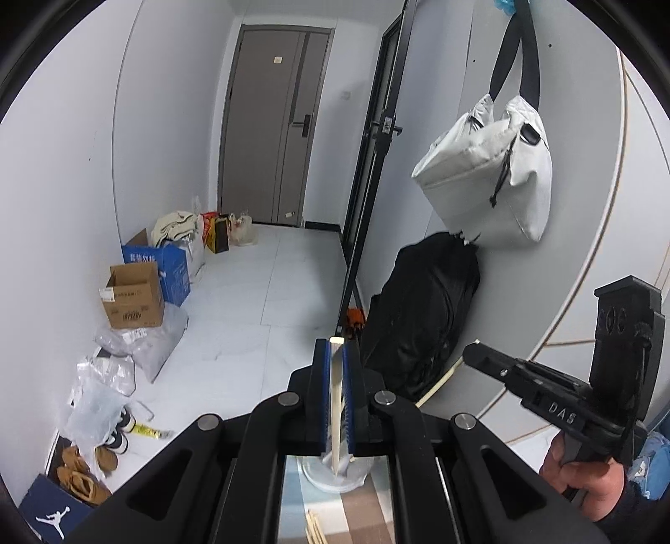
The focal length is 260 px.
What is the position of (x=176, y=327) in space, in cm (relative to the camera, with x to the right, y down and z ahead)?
(-72.2, 19.0, 100.9)

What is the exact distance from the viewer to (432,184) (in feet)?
1.153

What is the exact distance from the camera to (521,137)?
0.250 metres

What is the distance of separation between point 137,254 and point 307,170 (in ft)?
5.523

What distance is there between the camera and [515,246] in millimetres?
373

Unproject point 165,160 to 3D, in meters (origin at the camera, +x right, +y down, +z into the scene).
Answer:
(-1.047, -0.779, 1.209)

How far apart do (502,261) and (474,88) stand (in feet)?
1.560

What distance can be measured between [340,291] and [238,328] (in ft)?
2.293

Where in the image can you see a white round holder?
(339,475)

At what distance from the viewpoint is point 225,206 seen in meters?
2.315

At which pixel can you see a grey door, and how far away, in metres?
[271,126], 1.936 metres

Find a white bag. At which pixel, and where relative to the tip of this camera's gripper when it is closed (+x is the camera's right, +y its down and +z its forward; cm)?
(490, 175), offset (20.2, -17.7, 13.7)

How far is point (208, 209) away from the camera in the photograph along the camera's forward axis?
220.0cm

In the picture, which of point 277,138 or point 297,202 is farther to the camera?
point 297,202

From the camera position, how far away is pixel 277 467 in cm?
5.2

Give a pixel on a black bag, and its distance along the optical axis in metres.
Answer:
(422, 318), 0.490 metres

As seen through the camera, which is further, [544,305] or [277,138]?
[277,138]

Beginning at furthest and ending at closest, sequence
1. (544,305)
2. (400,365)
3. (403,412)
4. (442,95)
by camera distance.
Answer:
(442,95), (400,365), (544,305), (403,412)

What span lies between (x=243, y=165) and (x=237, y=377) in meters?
1.934

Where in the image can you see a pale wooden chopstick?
(335, 401)

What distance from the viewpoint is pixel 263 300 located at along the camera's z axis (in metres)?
1.434

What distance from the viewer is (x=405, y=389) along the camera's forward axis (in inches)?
22.80
